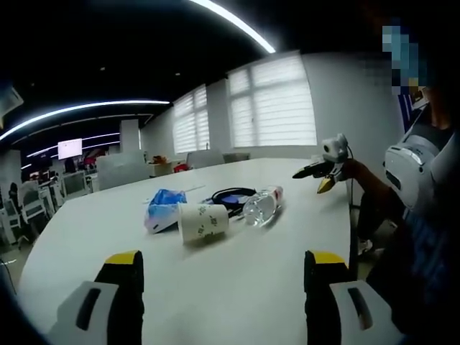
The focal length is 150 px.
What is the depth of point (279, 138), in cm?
238.9
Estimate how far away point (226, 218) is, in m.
0.263
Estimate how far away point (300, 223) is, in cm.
28.2
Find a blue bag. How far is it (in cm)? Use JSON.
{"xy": [161, 209], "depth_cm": 27.8}
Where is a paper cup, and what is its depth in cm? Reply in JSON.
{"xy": [203, 222], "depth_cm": 24.0}
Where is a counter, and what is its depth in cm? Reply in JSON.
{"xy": [179, 288], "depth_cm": 14.9}
